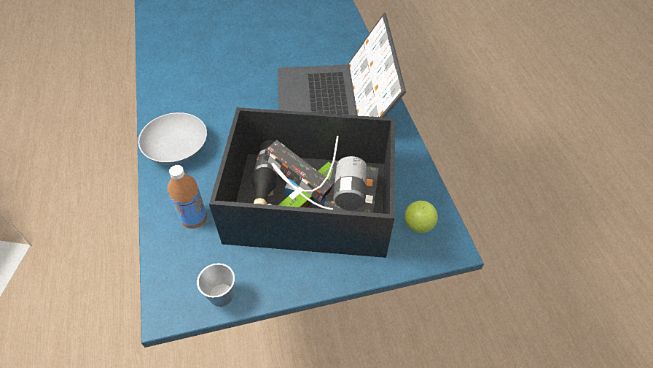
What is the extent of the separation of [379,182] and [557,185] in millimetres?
1462

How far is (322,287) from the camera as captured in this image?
112.6 cm

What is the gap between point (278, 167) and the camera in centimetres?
118.4

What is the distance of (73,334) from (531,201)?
2.078 metres

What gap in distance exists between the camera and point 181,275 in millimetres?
1142

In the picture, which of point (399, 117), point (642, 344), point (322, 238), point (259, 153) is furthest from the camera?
point (642, 344)

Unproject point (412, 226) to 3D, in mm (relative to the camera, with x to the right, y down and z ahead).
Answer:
(208, 103, 1180)

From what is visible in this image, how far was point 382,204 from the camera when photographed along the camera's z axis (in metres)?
1.264

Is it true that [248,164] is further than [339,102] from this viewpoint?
No

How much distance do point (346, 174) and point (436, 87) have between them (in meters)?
1.869

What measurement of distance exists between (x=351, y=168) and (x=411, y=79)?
1863 millimetres

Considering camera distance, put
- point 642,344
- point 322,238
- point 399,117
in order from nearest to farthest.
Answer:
point 322,238, point 399,117, point 642,344

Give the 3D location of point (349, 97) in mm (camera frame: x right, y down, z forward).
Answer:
(70, -264, 1496)

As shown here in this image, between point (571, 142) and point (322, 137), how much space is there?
1.821 m

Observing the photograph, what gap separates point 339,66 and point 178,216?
2.329 feet

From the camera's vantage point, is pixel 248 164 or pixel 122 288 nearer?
pixel 248 164

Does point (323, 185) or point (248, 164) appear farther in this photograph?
point (248, 164)

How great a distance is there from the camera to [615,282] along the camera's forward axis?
2079 millimetres

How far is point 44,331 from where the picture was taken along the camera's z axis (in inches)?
76.14

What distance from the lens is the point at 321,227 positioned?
1093 mm

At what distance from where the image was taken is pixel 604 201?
2334mm

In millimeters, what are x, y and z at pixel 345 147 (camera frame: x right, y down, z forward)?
(52, -96, 1310)

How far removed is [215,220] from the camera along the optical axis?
1.111m
